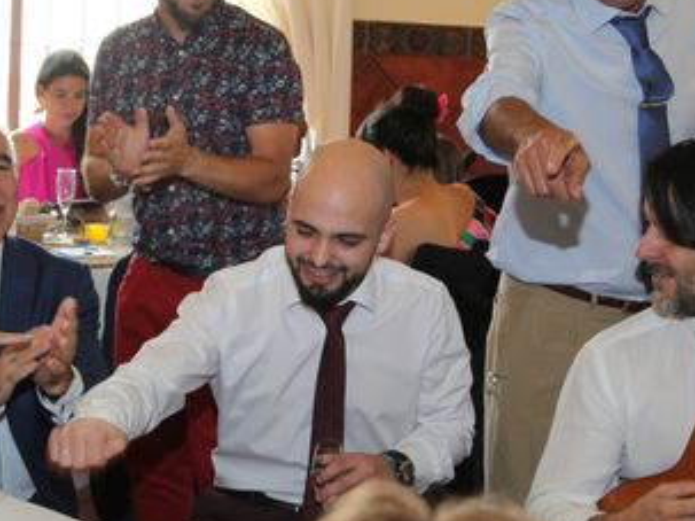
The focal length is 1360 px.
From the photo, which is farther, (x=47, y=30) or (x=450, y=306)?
(x=47, y=30)

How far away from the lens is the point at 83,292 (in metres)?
2.67

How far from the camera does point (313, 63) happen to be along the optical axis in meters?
6.55

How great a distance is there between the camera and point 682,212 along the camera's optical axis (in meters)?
2.28

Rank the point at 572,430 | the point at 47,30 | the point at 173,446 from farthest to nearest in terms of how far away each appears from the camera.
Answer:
the point at 47,30
the point at 173,446
the point at 572,430

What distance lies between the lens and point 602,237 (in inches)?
109

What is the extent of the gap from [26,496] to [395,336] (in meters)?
0.77

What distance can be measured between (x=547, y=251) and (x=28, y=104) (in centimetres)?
449

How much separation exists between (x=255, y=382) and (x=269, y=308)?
0.14 metres

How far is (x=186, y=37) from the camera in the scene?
348cm

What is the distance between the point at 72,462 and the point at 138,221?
144 cm

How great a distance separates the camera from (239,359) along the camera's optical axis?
2.61m

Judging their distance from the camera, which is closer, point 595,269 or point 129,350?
point 595,269

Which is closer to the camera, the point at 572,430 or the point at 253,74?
the point at 572,430

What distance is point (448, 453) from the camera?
2543mm

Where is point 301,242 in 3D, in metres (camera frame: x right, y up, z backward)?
(-0.09, 0.03, -2.52)

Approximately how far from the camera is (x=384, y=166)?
8.16ft

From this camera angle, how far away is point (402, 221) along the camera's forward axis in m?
3.82

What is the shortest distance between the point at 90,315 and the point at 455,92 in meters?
4.32

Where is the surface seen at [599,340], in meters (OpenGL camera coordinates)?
(0.42, -0.13, -2.32)

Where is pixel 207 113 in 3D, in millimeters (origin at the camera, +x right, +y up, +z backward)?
(-358, 376, -3447)

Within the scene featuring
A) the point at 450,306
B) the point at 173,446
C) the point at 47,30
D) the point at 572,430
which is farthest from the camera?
the point at 47,30

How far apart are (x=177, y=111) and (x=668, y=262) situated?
1555mm
